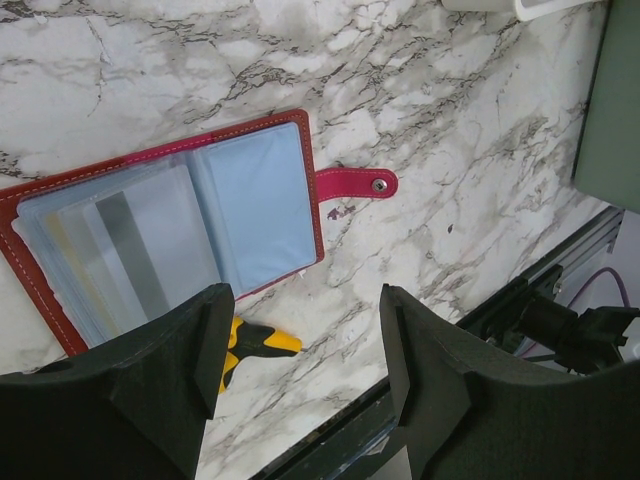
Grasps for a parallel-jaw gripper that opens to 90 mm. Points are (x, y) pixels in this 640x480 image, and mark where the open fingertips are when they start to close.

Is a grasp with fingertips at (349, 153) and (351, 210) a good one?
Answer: Yes

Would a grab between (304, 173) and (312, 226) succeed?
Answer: No

